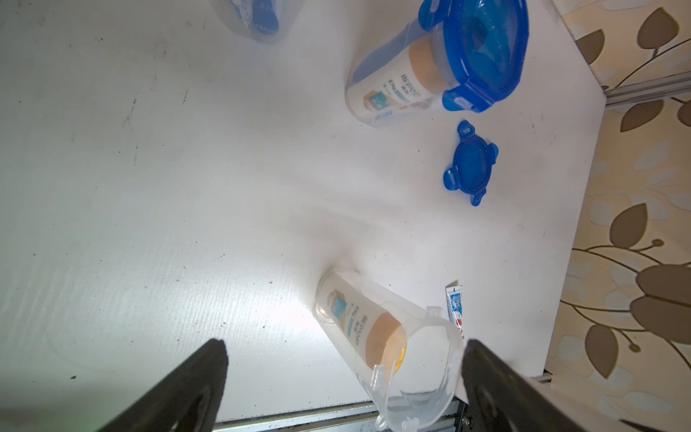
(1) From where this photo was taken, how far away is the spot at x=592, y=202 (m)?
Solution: 0.652
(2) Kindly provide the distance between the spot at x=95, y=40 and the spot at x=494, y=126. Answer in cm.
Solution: 49.1
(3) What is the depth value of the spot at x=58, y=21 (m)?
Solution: 0.161
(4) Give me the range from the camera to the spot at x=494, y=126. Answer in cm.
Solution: 40.6
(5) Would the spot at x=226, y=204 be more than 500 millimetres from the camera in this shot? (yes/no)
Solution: no
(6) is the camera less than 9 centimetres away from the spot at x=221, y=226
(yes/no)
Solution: no
